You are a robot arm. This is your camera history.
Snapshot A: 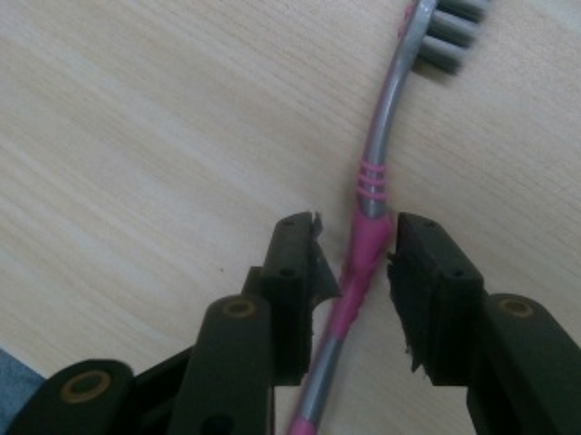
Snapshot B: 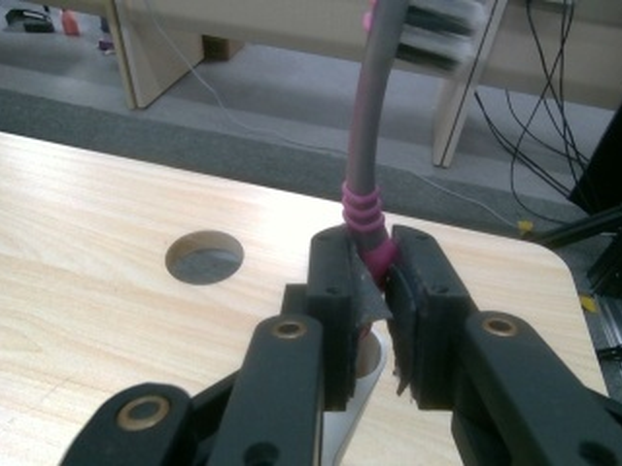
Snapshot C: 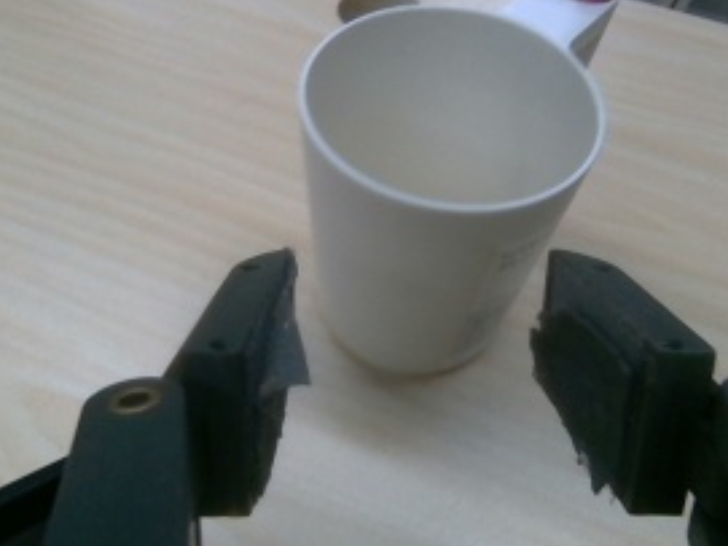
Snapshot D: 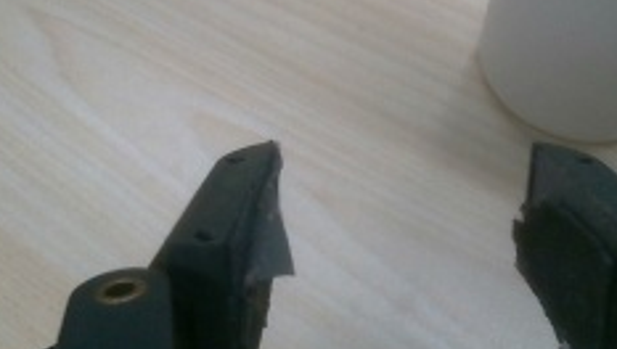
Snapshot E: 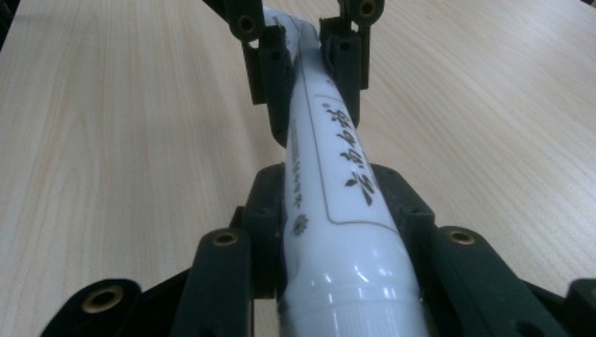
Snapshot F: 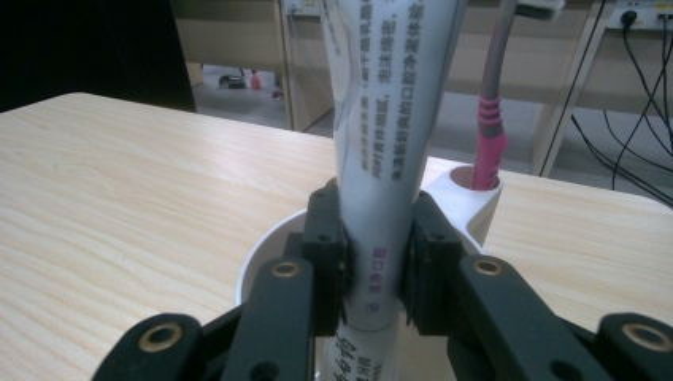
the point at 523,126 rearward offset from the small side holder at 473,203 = 68.1 inches.
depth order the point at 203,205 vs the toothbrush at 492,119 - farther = The point at 203,205.
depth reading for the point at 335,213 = 3.4 inches.
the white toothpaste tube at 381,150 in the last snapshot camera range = 2.6 inches.
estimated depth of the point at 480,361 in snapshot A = 2.6 inches.
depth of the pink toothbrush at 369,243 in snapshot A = 4.0 inches.
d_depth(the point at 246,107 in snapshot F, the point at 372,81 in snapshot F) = 87.1 inches.
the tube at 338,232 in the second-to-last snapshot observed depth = 2.2 inches.
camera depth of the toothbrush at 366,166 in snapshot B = 3.5 inches.
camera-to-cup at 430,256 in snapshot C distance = 5.5 inches.
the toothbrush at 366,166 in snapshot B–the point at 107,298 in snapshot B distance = 8.3 inches.
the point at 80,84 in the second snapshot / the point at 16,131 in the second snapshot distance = 15.5 inches.
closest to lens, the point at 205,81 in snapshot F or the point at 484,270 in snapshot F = The point at 484,270 in snapshot F.
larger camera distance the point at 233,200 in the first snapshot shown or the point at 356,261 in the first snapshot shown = The point at 233,200 in the first snapshot shown.
